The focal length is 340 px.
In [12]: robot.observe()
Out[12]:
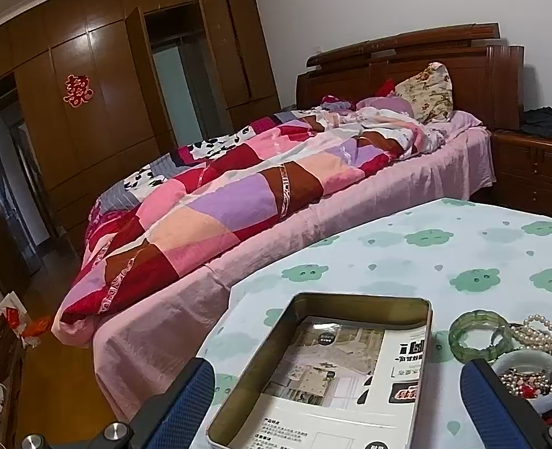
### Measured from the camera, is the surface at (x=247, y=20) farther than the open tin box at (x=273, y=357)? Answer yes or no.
yes

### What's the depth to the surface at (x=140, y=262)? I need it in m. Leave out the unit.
0.90

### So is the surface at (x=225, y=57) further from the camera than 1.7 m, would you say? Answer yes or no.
yes

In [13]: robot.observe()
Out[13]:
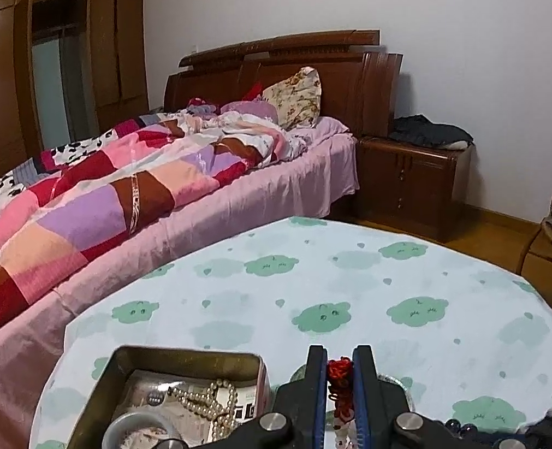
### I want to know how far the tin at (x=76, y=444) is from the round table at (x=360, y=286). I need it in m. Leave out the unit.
0.35

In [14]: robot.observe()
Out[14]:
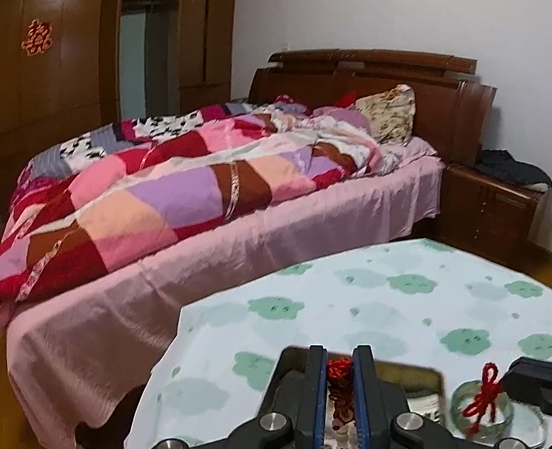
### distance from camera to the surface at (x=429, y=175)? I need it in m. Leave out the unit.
1.51

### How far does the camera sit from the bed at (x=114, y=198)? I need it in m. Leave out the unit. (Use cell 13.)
0.92

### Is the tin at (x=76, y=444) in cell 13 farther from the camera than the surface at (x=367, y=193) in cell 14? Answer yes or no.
no

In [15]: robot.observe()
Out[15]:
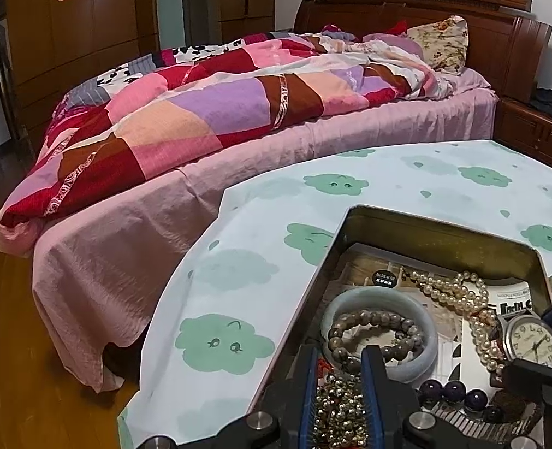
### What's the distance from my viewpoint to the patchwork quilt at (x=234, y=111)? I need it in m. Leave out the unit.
0.84

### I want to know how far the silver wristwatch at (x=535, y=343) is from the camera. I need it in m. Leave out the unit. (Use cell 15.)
0.11

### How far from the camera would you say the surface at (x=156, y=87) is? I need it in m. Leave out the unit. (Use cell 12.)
2.81

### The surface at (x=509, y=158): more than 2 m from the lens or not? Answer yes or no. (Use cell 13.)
no

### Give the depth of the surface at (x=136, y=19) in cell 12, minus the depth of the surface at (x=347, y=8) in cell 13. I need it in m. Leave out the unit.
0.79

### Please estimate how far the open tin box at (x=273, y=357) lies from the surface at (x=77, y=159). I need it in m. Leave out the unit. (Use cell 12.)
3.21

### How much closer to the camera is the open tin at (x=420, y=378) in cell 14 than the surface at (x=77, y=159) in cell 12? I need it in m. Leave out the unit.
2.52

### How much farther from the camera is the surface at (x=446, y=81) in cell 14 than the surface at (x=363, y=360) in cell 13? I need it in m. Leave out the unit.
1.49

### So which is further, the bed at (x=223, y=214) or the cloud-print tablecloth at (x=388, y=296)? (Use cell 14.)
bed

